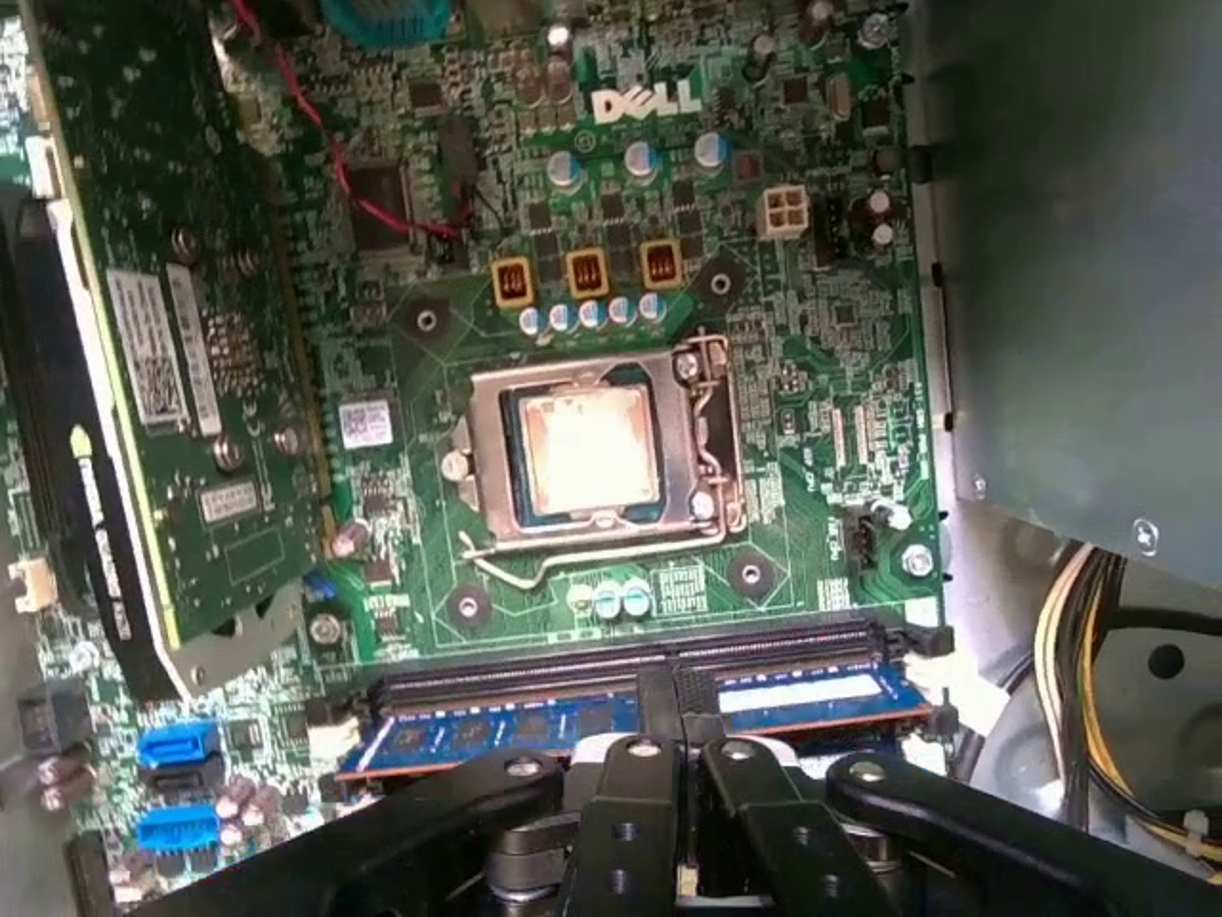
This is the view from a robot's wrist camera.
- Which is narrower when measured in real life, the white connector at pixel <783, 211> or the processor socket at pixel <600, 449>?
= white connector
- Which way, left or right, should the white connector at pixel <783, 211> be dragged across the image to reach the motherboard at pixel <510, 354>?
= left
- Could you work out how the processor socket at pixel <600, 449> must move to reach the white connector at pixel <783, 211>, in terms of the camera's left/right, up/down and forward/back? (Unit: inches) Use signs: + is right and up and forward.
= 1.7, 2.2, -0.6
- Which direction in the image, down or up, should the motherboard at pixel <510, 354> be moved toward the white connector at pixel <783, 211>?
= up
